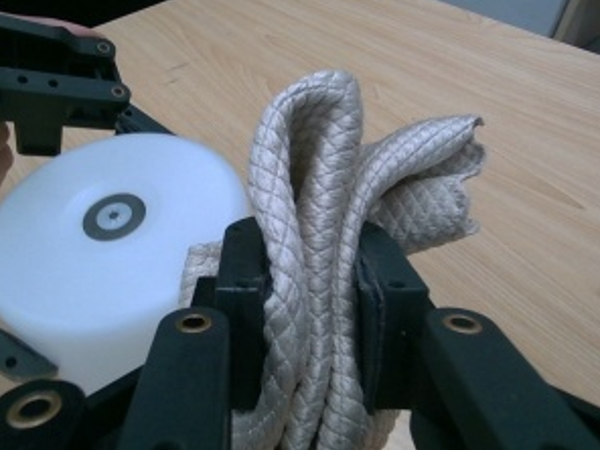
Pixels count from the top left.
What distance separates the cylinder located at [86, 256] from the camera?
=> Roughly 12.0 cm.
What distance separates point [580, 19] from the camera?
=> Roughly 142.7 cm.
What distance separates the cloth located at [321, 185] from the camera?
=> Roughly 8.6 cm.
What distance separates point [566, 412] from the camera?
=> Roughly 5.3 cm.
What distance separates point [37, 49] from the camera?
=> Roughly 16.6 cm.
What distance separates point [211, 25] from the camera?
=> Roughly 47.6 cm.
